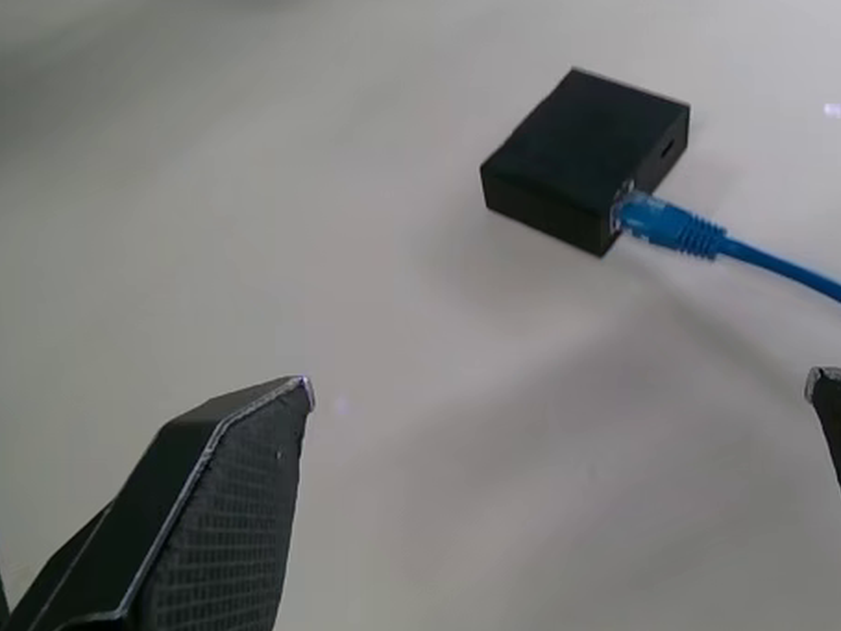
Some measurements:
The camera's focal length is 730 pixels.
width (the small black box): 0.055 m
depth of the small black box: 0.223 m
